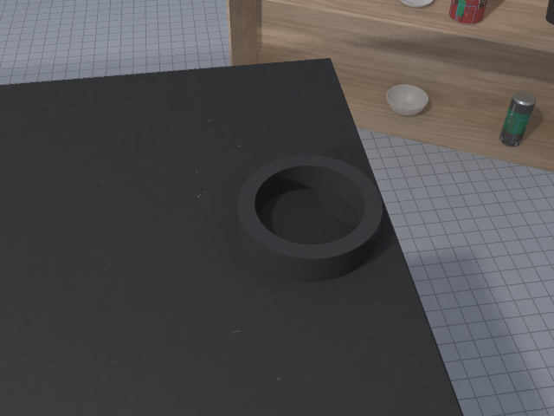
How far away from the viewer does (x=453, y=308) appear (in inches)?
49.27

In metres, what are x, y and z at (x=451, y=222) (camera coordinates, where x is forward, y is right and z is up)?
(1.409, 0.383, -0.031)

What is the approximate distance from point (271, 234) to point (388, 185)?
1.103 metres

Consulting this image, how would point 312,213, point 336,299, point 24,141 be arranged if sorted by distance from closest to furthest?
point 336,299, point 312,213, point 24,141

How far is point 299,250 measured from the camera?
41.2 centimetres

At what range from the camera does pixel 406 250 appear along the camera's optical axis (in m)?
1.354

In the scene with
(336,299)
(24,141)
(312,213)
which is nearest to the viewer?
(336,299)

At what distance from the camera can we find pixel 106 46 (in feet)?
6.220

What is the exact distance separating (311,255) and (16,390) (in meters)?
0.192

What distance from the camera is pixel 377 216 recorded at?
0.433m

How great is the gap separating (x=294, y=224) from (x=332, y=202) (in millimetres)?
36

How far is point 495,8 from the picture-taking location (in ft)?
4.713

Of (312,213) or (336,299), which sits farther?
(312,213)

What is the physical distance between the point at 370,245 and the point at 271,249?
2.71 inches

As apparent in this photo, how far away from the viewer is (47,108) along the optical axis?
1.814 feet

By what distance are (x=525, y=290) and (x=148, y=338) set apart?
1060mm

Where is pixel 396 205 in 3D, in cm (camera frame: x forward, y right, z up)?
(144.4, 26.8, 0.5)

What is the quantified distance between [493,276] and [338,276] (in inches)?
38.18

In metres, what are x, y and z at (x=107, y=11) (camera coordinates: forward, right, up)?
(2.036, -0.537, 0.622)

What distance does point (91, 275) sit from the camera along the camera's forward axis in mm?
428

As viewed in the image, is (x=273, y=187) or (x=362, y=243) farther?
(x=273, y=187)

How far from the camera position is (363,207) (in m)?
0.446

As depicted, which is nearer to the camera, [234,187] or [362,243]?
[362,243]
